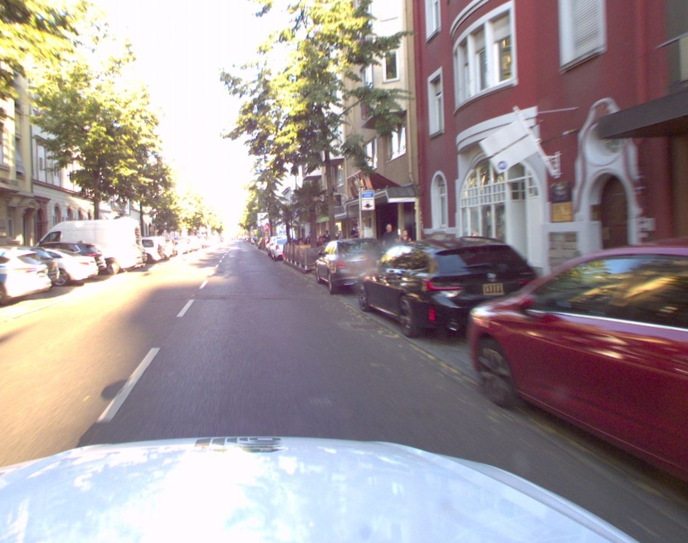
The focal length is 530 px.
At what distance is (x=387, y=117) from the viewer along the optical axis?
19034 mm

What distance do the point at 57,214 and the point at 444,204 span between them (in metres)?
26.1

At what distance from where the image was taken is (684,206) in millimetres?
10263

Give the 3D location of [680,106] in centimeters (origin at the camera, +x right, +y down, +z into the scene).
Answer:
(448, -230, 837)

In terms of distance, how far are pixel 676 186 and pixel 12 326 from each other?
12.4 m

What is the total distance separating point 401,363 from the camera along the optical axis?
7.15 metres

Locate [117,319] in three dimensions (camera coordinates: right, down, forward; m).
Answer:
(-4.64, 0.98, 10.08)

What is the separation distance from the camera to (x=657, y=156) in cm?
1065

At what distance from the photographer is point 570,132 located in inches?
497

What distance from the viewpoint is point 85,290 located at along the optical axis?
1653cm

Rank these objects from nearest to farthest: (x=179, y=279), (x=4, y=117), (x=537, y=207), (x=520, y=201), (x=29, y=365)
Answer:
(x=29, y=365)
(x=4, y=117)
(x=537, y=207)
(x=520, y=201)
(x=179, y=279)

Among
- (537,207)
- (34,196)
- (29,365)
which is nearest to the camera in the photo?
(29,365)

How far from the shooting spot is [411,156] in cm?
2302

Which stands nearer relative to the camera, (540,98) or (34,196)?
(540,98)

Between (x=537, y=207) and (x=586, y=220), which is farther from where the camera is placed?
(x=537, y=207)

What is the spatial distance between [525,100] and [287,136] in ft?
24.4

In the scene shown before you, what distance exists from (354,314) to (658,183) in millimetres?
5786

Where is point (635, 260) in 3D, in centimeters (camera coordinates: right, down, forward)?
(175, -9, 380)

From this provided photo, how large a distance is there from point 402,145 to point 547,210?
1177 cm

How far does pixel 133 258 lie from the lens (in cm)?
2343

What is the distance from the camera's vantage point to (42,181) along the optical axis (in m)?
29.3

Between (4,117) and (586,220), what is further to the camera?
(586,220)

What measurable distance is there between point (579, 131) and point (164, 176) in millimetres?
31801
